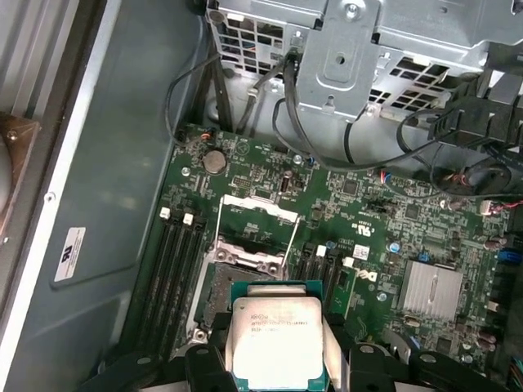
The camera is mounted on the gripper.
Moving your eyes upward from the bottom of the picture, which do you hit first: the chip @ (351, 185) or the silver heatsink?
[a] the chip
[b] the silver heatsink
[b]
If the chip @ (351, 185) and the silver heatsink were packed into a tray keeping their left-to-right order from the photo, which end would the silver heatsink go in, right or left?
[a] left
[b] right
[b]
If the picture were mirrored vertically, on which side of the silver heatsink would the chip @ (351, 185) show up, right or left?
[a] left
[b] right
[a]
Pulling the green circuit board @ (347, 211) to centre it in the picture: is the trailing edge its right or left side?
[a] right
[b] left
[a]
